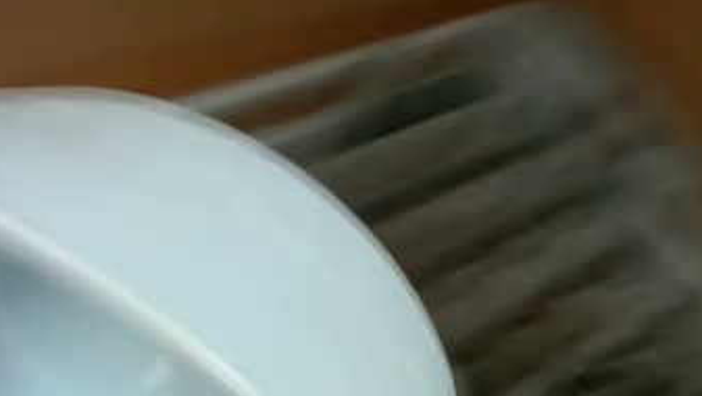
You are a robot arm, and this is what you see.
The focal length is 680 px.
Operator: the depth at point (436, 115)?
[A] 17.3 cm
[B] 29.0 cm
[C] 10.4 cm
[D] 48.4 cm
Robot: [D] 48.4 cm
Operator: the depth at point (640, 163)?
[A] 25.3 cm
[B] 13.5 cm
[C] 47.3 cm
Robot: [C] 47.3 cm
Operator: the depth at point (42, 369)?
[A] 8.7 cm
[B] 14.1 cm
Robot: [B] 14.1 cm
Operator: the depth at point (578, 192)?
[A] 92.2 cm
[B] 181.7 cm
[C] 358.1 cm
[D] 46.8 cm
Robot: [D] 46.8 cm
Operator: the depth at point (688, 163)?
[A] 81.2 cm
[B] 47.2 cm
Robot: [B] 47.2 cm
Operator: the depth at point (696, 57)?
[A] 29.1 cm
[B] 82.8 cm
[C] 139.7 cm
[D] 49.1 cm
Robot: [D] 49.1 cm
